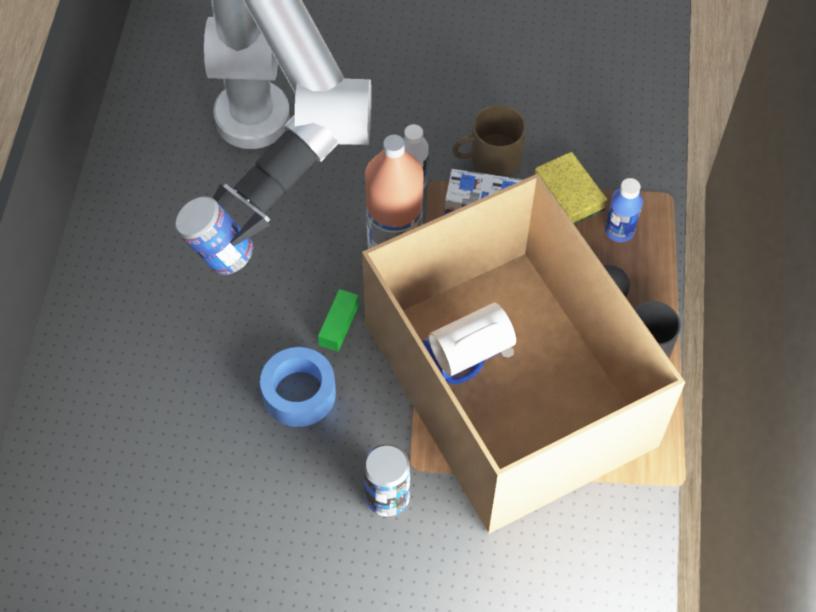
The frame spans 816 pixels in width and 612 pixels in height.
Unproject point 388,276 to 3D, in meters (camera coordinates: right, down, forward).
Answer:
(-0.031, -0.045, 2.092)

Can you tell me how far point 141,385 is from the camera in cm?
214.4

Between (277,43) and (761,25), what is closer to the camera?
(277,43)

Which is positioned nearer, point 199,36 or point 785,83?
point 785,83

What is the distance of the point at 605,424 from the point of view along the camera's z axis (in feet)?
6.174

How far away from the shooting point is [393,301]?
1965 millimetres

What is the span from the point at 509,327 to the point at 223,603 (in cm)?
57.5

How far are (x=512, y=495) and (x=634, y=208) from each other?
0.546 meters

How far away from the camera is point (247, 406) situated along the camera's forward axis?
6.979 feet

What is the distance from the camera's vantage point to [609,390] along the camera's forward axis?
7.013 ft

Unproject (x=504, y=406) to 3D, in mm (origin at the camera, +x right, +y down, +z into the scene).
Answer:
(150, 156, 2123)

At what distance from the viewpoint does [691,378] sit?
284.6cm

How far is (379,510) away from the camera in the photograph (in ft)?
6.622

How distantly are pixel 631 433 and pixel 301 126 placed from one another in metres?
0.664

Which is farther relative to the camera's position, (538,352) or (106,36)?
(106,36)

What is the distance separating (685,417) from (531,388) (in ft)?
2.519

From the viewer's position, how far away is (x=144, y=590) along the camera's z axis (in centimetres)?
198.0
